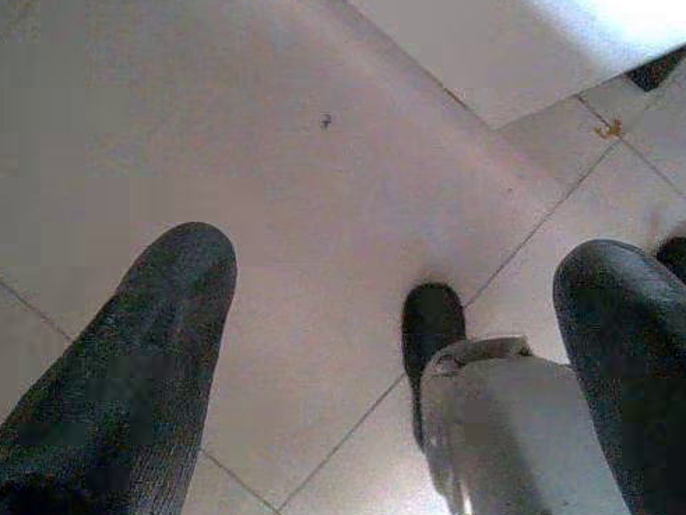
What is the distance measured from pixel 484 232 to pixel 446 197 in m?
0.06

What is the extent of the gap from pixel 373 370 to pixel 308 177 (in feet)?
0.73

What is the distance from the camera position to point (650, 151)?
1.970ft

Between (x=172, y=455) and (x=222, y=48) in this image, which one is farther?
(x=222, y=48)

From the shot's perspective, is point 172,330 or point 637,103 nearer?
point 172,330

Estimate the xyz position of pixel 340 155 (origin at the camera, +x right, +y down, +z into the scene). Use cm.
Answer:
(-0.3, -11.0, 61.2)

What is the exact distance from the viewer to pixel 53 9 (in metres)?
0.62

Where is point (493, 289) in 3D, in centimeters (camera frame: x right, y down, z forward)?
(16.6, 3.5, 62.4)

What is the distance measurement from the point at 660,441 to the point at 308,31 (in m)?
0.60

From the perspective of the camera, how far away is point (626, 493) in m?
0.08

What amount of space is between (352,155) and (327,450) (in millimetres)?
327

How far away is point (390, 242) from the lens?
0.62 m

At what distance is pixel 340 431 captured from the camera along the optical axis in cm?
63.8

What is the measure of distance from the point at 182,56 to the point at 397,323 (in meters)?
0.37

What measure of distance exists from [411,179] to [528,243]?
0.481ft

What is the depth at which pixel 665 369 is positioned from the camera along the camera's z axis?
0.07 meters

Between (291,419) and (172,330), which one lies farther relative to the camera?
(291,419)

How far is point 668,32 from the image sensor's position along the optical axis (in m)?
0.26

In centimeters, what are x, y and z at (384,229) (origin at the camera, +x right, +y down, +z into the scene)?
(4.5, -3.1, 61.8)

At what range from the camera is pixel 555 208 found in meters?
0.61

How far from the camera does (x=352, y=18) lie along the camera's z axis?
60.0cm
